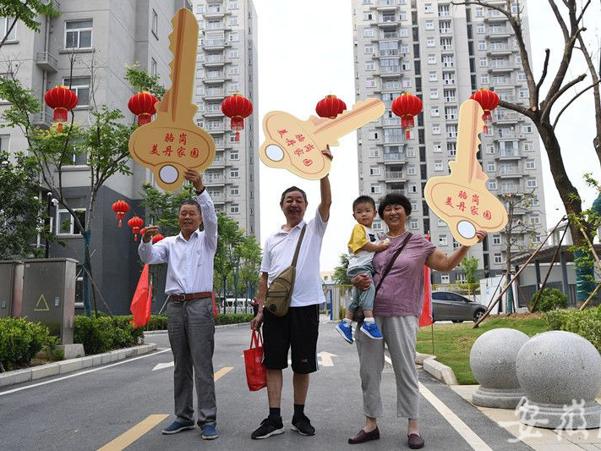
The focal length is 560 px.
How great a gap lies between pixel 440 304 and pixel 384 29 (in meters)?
58.7

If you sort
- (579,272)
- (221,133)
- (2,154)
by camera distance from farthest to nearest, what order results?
(221,133)
(2,154)
(579,272)

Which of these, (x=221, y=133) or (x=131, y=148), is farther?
(x=221, y=133)

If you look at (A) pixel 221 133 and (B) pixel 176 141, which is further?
(A) pixel 221 133

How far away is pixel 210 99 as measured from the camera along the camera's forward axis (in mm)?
78757

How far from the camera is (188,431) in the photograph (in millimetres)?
4669

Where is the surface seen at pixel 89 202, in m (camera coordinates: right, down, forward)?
(-9.97, -1.08, 26.27)

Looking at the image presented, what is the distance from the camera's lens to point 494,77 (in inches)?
2883

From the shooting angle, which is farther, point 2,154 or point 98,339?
point 2,154

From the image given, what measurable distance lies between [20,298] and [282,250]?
993 cm

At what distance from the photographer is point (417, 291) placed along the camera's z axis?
4436 millimetres

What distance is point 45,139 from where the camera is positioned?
15.1m

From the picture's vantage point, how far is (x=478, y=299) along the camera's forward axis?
42209 mm

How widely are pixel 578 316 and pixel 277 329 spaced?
275 inches

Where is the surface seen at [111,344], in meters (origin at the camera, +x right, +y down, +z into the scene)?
(-4.31, 2.71, 12.68)

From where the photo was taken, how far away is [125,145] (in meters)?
15.5

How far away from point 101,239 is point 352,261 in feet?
78.5

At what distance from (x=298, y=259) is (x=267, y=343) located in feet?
2.40

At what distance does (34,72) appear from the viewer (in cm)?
2647

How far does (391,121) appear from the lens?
72937 mm

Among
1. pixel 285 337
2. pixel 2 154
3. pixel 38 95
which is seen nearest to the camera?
pixel 285 337

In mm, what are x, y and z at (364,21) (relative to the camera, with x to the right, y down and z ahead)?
(8887, -28169, 76829)

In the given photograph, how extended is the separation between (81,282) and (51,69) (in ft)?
34.4
